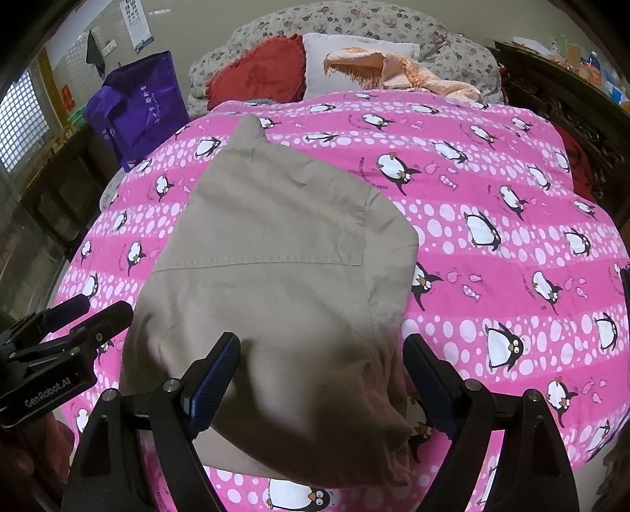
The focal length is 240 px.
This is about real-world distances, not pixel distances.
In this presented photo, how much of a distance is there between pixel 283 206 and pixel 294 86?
0.72m

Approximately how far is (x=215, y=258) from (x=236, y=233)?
0.083 ft

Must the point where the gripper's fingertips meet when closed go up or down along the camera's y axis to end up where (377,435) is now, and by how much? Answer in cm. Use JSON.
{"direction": "down", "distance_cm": 3.7}

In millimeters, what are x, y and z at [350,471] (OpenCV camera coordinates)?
(14, 90, 79)

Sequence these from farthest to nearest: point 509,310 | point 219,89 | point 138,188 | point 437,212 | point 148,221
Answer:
point 219,89 > point 138,188 > point 148,221 > point 437,212 > point 509,310

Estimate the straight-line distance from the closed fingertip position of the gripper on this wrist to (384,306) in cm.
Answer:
4.8

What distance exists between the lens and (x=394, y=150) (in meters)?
0.27

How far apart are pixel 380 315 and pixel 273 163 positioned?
0.565ft

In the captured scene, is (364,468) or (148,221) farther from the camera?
(148,221)

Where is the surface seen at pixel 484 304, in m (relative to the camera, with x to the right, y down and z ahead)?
(0.165, 0.035, 0.201)

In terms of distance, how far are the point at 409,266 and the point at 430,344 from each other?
0.08 m

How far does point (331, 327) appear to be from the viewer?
135 mm

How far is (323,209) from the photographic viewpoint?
0.20 m

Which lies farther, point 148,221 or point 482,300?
point 148,221

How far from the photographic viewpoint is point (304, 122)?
0.35 m

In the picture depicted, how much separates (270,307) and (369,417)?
85 mm

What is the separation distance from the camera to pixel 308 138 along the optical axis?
0.977 ft

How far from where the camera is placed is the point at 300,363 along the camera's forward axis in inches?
4.66

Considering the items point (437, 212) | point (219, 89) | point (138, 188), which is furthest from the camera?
point (219, 89)

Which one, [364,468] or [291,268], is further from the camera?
[291,268]

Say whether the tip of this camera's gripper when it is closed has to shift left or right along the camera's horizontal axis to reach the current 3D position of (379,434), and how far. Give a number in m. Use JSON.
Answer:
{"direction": "right", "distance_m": 0.025}

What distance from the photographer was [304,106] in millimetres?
408

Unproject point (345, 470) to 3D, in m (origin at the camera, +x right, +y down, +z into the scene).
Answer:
(0.012, 0.089, 0.080)

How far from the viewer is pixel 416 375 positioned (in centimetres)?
9.1

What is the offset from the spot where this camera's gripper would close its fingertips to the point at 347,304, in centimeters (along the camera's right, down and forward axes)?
(1.6, -1.5, 1.6)

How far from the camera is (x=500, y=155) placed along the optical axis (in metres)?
0.27

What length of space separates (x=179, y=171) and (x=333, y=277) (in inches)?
13.84
